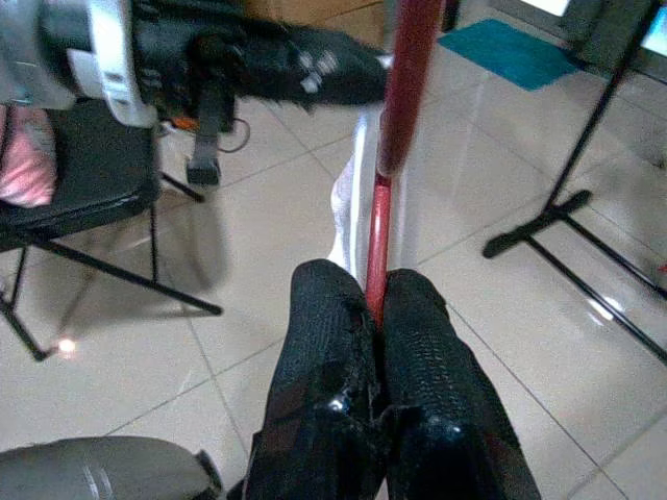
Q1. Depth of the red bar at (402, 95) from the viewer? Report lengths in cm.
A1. 7.1 cm

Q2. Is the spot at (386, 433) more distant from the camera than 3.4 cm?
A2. yes

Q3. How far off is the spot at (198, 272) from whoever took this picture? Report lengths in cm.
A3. 110.0 cm

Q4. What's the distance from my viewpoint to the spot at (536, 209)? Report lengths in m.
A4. 1.110 m

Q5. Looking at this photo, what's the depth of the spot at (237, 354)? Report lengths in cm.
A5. 94.5 cm

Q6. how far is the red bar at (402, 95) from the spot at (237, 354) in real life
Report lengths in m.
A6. 0.945 m

